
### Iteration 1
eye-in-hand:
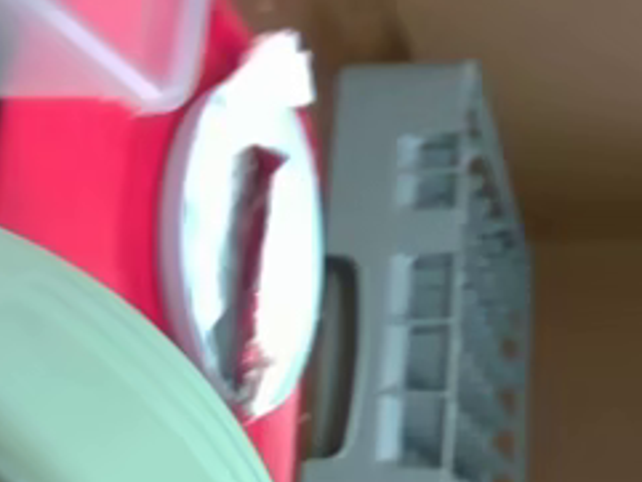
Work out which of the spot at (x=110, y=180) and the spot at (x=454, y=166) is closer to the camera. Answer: spot at (x=110, y=180)
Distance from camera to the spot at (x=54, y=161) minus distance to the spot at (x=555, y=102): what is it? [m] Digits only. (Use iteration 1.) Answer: -0.51
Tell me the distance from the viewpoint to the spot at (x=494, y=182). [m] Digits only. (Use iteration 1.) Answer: 0.87

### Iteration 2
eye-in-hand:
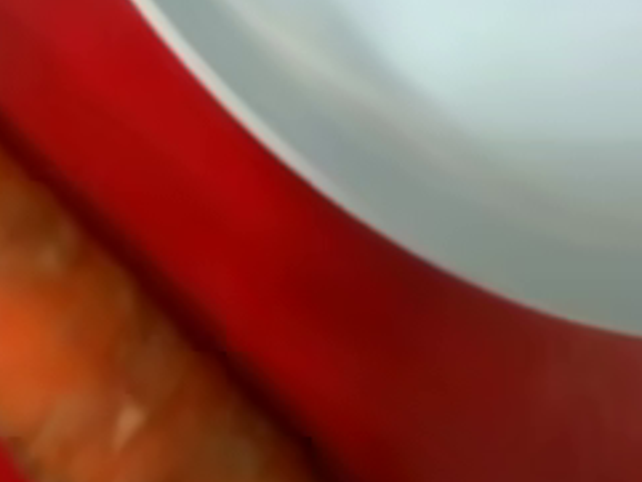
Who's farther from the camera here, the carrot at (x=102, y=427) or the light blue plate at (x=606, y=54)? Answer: light blue plate
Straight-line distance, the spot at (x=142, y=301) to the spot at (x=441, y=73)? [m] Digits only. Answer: 0.04
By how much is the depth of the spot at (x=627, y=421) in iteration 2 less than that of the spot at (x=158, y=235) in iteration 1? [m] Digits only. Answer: 0.27
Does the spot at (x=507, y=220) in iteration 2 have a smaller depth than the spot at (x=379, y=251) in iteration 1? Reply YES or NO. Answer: YES
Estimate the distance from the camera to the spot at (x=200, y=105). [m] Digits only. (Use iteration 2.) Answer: 0.10
